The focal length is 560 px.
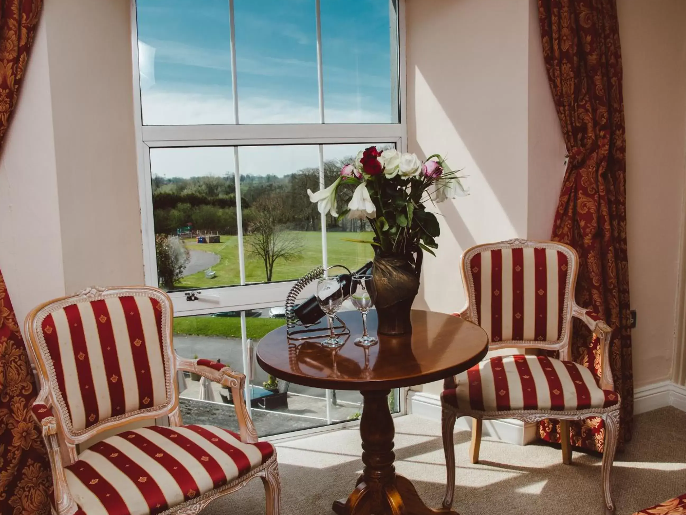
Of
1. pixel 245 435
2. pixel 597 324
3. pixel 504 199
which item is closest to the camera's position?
pixel 245 435

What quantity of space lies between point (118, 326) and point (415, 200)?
44.4 inches

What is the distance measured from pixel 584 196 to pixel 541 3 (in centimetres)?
91

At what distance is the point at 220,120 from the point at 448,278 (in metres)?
1.44

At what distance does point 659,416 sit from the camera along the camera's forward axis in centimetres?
312

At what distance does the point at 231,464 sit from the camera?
5.62 feet

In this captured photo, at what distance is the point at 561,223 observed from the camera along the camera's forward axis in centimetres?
274

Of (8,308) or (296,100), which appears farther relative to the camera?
(296,100)

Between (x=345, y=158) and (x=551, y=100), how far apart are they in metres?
1.05

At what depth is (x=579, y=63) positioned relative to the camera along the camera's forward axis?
8.83ft

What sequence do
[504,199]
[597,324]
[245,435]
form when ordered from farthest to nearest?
[504,199] → [597,324] → [245,435]

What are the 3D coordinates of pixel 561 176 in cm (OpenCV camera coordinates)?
(109, -40, 280)

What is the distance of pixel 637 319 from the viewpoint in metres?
3.11

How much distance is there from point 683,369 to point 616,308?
0.84 m

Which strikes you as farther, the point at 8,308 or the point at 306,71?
the point at 306,71

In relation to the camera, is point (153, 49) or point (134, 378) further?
point (153, 49)

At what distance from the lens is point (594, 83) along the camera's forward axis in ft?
8.85

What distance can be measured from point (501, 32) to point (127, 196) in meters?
1.93

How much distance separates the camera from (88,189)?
7.42 ft

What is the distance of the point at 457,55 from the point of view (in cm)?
290

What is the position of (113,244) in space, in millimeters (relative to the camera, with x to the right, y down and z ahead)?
(-1001, -56, 2427)

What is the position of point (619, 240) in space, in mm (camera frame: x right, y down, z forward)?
(1380, -83, 2815)

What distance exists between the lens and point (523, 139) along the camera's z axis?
267 cm
